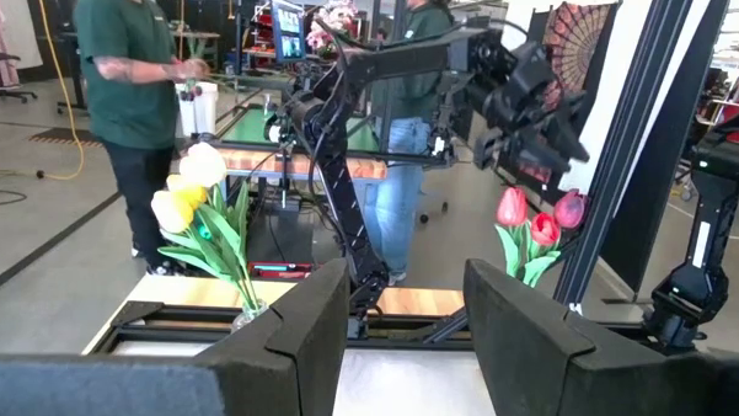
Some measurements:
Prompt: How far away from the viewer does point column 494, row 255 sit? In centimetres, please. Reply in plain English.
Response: Seen from the camera, point column 494, row 255 lies at a depth of 286.2 cm.

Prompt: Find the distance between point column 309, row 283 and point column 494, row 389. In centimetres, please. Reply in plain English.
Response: As the crow flies, point column 309, row 283 to point column 494, row 389 is 4.6 cm.

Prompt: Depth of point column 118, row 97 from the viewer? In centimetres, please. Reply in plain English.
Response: The distance between the lens and point column 118, row 97 is 151.5 cm.

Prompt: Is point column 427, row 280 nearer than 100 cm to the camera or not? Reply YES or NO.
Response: NO

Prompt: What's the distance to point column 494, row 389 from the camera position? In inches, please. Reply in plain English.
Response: The camera is separated from point column 494, row 389 by 3.3 in.

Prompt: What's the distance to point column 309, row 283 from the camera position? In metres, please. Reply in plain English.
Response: The distance between the lens and point column 309, row 283 is 0.087 m.

